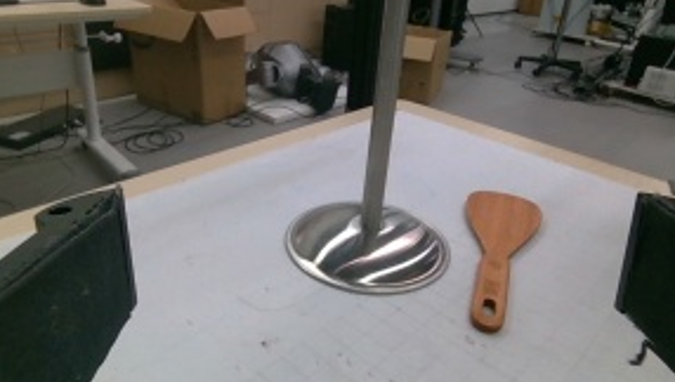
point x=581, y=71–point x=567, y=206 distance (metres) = 3.368
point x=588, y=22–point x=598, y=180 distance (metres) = 4.015
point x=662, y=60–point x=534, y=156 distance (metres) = 3.124
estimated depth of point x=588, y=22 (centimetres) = 404.8
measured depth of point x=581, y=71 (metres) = 3.515
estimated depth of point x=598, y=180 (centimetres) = 63.7
